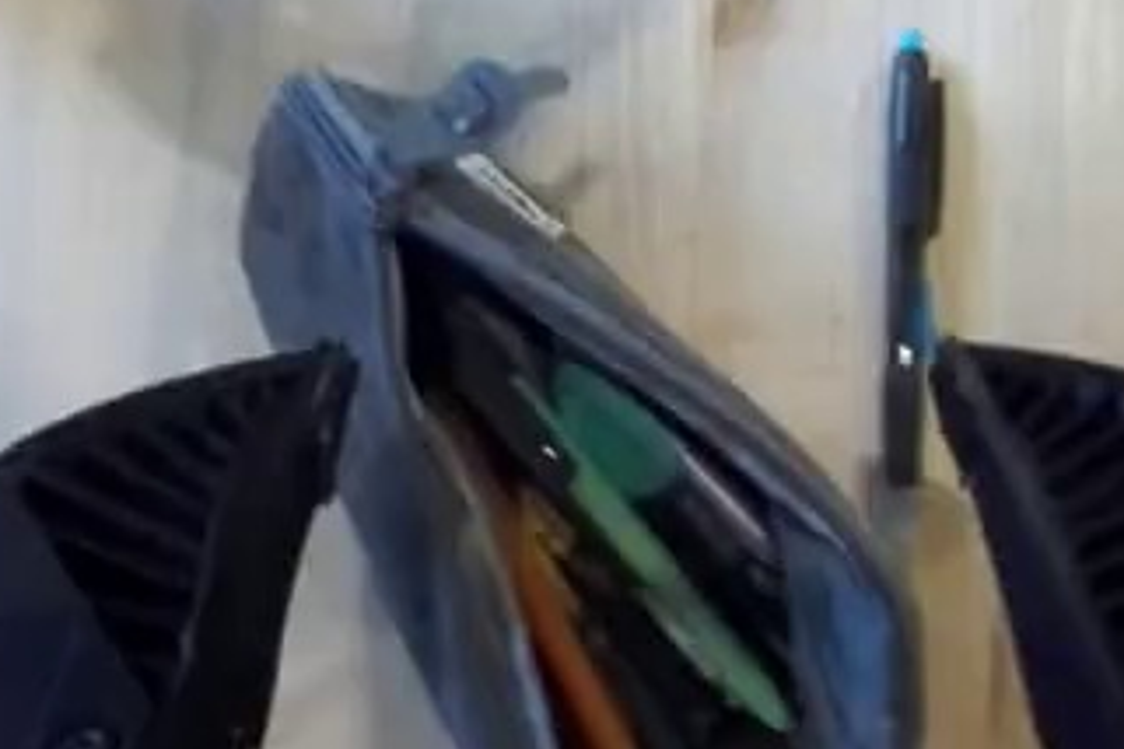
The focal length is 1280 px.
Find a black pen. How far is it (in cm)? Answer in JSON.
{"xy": [912, 96], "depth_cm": 37.6}
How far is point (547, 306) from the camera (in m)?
0.29
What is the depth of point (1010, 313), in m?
0.37
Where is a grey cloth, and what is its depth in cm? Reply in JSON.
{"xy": [376, 169], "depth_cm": 28.5}
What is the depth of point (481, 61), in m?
0.38
